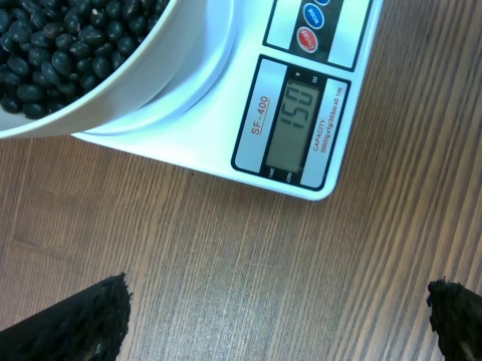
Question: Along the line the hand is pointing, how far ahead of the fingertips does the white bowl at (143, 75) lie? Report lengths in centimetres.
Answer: Roughly 5.2 centimetres

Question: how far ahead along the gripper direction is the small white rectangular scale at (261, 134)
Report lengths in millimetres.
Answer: Roughly 109 millimetres

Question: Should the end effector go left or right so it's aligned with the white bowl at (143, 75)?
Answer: Left

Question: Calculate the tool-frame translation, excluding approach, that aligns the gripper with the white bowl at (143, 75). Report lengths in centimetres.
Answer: 5.2 centimetres left, then 5.5 centimetres up

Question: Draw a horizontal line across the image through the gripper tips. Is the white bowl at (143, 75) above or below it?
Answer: Above

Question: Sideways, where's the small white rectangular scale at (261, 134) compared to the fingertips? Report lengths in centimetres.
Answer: 1.5 centimetres left

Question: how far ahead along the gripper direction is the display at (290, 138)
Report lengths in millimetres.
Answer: Roughly 109 millimetres

